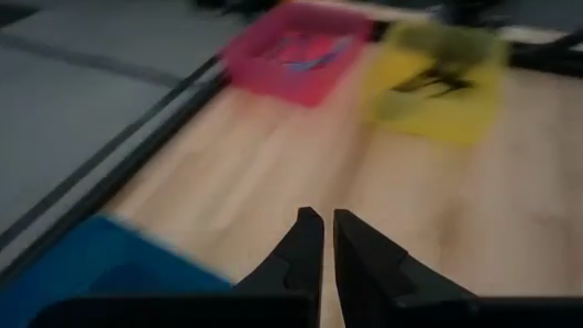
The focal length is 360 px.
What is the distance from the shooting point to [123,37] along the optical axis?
258.0cm

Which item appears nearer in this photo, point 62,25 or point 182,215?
point 182,215

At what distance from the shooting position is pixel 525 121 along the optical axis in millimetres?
537

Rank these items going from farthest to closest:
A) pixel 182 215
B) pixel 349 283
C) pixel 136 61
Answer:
pixel 136 61
pixel 182 215
pixel 349 283

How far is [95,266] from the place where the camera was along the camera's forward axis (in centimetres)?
35.3

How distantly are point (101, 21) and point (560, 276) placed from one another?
324.0 centimetres

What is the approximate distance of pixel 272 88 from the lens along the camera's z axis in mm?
581

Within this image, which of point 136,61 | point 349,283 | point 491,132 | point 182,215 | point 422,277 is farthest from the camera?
point 136,61

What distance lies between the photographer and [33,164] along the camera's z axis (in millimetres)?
1686

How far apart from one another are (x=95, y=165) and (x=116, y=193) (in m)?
1.389

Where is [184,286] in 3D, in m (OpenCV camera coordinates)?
(-0.094, 0.108, 0.313)

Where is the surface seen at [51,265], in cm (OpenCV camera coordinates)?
(-22.6, 9.6, 33.9)

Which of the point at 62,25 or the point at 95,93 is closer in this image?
the point at 95,93

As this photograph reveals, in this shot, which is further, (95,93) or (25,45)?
(25,45)

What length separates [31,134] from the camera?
6.024ft

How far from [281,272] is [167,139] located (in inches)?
19.41

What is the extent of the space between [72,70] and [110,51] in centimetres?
29.2

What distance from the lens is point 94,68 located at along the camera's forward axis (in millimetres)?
2286

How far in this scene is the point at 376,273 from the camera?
0.067 meters

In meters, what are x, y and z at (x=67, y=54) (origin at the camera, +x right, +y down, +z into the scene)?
(-1.504, -0.736, 2.431)

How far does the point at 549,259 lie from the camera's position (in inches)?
14.59

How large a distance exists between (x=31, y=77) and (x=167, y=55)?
81.7 centimetres

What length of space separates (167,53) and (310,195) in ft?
7.491
